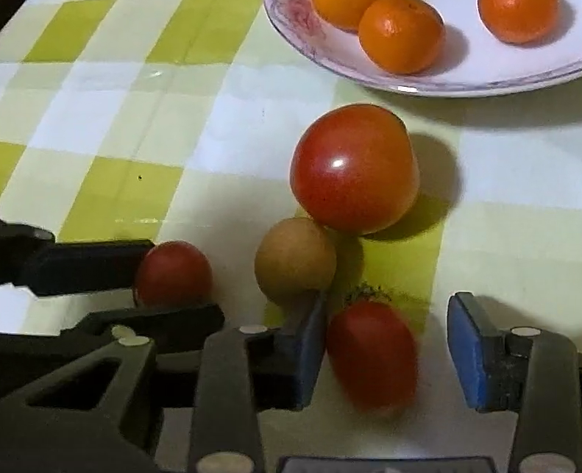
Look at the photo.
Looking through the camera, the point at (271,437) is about 17.4 cm away.
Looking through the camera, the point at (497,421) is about 15.1 cm away.
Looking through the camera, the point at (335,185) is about 16.6 cm away.
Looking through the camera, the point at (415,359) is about 14.1 cm away.
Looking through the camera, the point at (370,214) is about 17.0 cm away.
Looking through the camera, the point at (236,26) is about 26.5 cm away.
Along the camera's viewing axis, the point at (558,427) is 6.5 cm out.
